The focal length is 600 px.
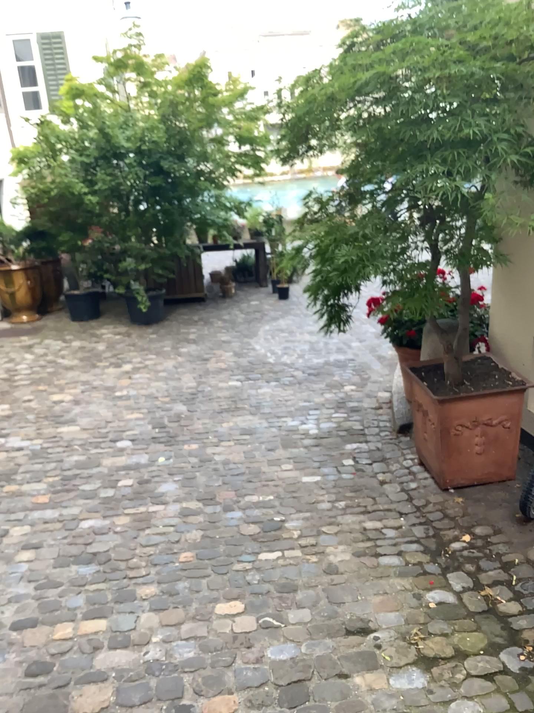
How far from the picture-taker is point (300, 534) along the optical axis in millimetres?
2844

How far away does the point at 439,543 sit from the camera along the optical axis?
270 cm

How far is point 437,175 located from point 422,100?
28 centimetres

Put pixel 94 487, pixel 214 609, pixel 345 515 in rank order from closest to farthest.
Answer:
pixel 214 609 → pixel 345 515 → pixel 94 487

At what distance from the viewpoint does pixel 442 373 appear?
10.3ft

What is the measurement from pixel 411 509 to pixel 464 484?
1.16 feet

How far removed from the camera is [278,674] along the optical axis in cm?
201

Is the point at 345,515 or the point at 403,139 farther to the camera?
the point at 345,515

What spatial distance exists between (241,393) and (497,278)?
7.22 ft

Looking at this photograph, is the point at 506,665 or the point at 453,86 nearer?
the point at 506,665

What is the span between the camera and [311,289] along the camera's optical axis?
104 inches

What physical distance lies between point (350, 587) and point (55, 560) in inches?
52.3

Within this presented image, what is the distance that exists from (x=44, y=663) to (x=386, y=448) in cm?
232

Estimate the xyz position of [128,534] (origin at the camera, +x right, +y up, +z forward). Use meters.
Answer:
(-0.67, -0.90, 2.89)

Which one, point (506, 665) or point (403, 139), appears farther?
point (403, 139)

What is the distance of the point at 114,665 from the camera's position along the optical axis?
6.78 ft

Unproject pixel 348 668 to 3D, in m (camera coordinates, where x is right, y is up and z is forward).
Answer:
(0.28, -1.08, 2.01)

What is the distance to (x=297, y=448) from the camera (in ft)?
12.5

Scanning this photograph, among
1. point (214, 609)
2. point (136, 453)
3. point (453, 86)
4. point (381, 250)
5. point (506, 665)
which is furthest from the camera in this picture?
point (136, 453)

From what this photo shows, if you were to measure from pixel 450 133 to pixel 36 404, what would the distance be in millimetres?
3839

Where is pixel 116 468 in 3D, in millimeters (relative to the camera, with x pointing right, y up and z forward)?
(-905, -723, 3625)

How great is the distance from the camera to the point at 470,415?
2982 mm

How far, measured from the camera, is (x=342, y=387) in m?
4.89
